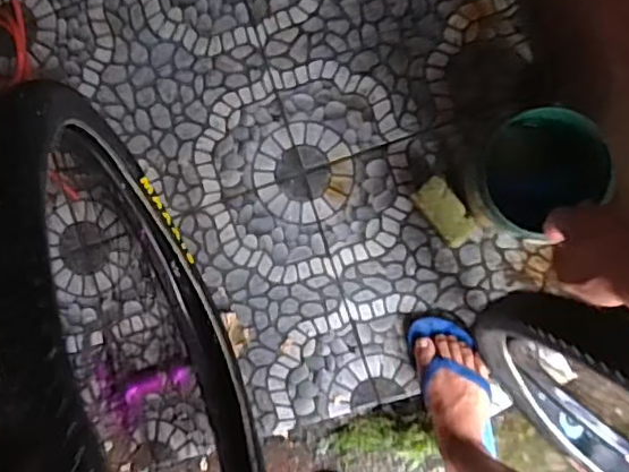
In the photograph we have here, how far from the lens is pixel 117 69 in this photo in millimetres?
1086

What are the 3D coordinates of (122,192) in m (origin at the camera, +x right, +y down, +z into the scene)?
(-0.277, -0.062, 0.926)

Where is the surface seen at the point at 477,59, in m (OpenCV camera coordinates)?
(0.249, -0.275, 1.070)

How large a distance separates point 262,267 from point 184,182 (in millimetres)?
193

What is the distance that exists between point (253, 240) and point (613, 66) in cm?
56.7

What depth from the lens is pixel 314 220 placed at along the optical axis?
3.581 feet

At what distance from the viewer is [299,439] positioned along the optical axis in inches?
43.71

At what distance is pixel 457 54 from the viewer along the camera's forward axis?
1.069 metres

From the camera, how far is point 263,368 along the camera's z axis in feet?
3.575

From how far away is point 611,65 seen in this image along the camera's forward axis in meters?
0.889

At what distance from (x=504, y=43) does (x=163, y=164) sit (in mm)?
573

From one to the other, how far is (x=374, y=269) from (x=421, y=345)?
13.9cm

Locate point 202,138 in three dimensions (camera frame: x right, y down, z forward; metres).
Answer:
(-0.190, -0.162, 1.090)

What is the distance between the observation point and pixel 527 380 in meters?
1.080

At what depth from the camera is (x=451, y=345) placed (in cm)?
104.8

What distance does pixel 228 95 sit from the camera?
3.601 ft

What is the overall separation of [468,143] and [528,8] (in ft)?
0.759

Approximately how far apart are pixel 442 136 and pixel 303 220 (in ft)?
0.840
